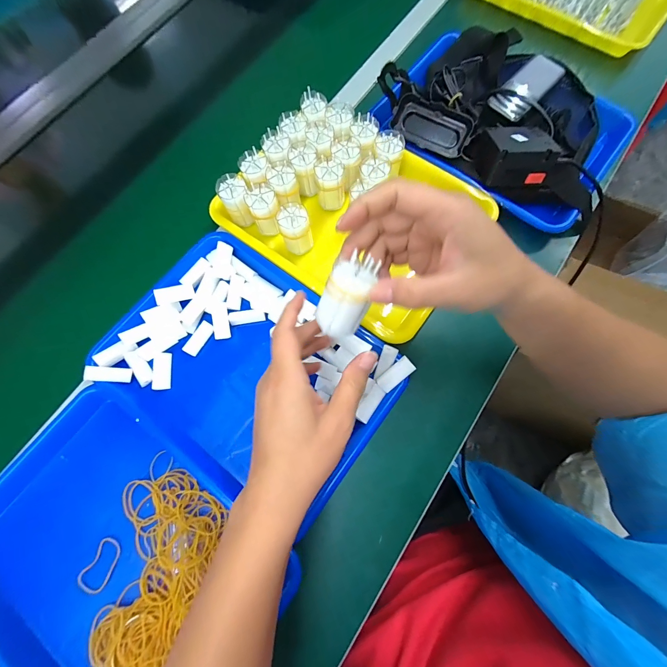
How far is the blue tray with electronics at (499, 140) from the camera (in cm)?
42.7
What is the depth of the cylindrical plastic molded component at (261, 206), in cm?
40.0
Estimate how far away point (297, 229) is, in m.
0.368
